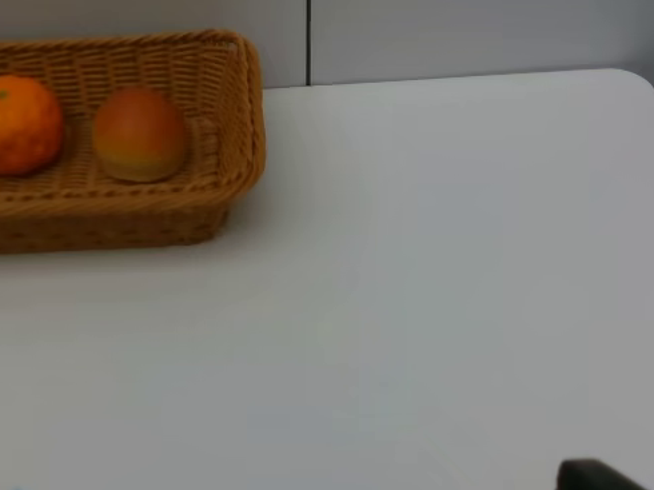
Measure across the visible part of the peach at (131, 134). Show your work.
Actual span ~ 6.9 cm
Endpoints: (92, 134), (191, 134)
Span in the image = 191 - 92 = 99 px
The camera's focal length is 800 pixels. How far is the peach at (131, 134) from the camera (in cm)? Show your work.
Distance = focal length * actual span / span in the image = 800 * 6.9 / 99 = 55.8 cm
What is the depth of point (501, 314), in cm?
49.2
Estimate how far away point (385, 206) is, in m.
0.567
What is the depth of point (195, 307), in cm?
51.2
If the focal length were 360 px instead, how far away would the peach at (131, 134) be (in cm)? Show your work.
Distance = focal length * actual span / span in the image = 360 * 6.9 / 99 = 25.1 cm
